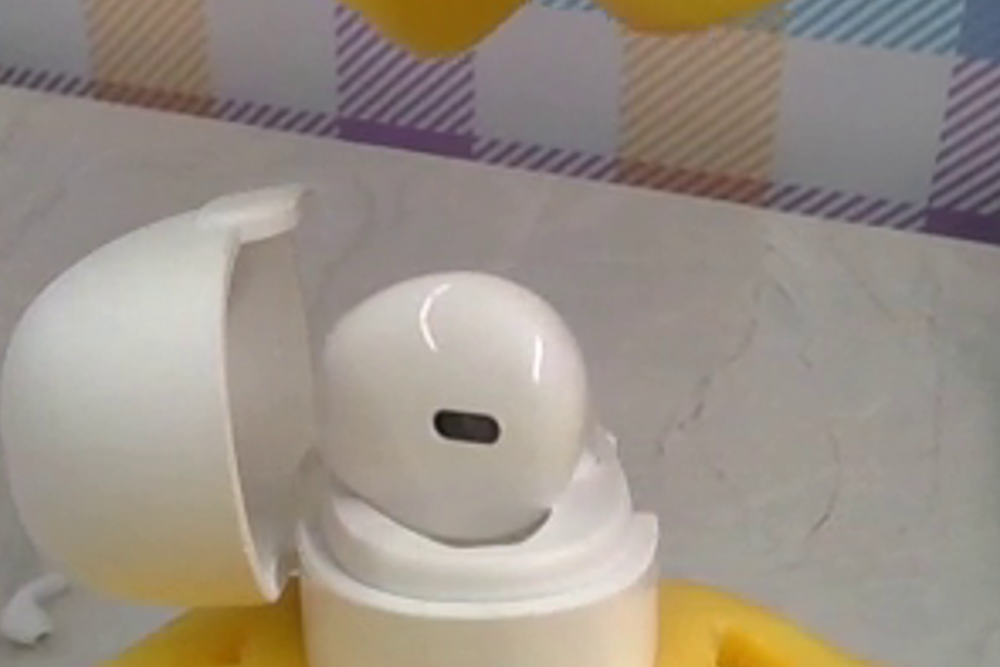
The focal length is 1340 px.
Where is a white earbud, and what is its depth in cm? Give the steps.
Pixel: (455, 384)
Endpoints: (323, 407), (588, 407)
Size in the image = 588 − 323 = 265 px
True size ≈ 1.4 cm
Distance = focal length × true size ÷ size in the image = 1340 × 1.4 ÷ 265 = 7.1 cm
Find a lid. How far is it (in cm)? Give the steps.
Pixel: (154, 377)
Endpoints: (157, 225), (157, 604)
Size in the image = 604 − 225 = 379 px
True size ≈ 2.0 cm
Distance = focal length × true size ÷ size in the image = 1340 × 2.0 ÷ 379 = 7.1 cm
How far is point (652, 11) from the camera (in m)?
0.073
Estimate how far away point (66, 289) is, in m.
0.072
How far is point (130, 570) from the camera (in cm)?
6.9
